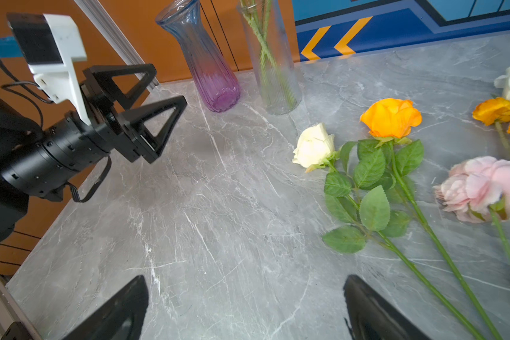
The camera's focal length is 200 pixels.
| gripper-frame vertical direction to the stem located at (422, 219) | down |
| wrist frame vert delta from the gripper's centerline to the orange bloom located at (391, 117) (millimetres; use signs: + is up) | 22 |
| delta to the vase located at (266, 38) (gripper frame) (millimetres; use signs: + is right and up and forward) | 42, 125, 345 |
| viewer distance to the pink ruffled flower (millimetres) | 210 |
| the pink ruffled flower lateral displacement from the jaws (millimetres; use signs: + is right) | 251 |
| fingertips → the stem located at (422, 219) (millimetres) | 261 |
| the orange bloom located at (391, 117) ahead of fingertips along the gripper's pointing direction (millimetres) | 231 |
